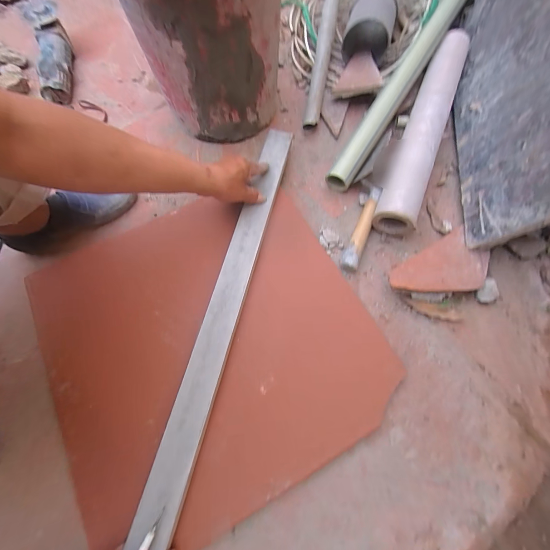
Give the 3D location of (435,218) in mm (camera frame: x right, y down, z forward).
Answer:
(322, -114, 554)

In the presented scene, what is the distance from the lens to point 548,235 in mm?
531

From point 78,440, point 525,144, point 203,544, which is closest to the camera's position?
point 203,544

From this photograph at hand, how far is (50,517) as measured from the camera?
38.0 centimetres

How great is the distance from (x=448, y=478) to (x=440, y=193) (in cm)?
50.9

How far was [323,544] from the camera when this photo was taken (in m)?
0.373

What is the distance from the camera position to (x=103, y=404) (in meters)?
0.420

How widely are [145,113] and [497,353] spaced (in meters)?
0.890

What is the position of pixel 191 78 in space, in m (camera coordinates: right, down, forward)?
(-0.146, -0.343, 0.484)

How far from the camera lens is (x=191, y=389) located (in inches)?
15.83

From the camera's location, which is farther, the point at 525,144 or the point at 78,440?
the point at 525,144

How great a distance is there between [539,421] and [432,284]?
25.4 centimetres

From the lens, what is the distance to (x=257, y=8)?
0.429 meters

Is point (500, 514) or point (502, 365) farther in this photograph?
point (502, 365)

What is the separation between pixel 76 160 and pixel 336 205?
432 mm

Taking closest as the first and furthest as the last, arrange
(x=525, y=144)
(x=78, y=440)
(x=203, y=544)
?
(x=203, y=544)
(x=78, y=440)
(x=525, y=144)

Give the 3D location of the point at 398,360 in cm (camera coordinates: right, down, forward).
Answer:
(20.0, 13.9, 45.0)

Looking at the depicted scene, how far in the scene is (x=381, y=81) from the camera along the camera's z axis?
620 mm

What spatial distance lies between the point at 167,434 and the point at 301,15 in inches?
40.76

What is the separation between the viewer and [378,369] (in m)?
0.439

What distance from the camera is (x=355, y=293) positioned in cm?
50.0

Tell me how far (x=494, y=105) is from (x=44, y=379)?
3.132 ft
